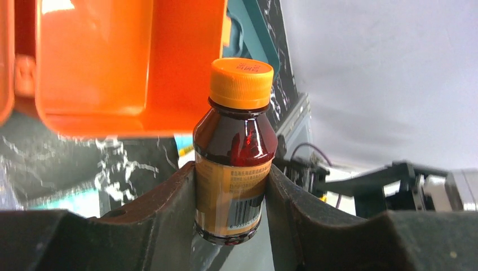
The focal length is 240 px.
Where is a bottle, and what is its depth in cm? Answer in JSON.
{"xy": [234, 138], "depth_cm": 10.8}
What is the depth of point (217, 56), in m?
0.278
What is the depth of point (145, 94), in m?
0.330
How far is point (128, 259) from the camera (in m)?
0.056
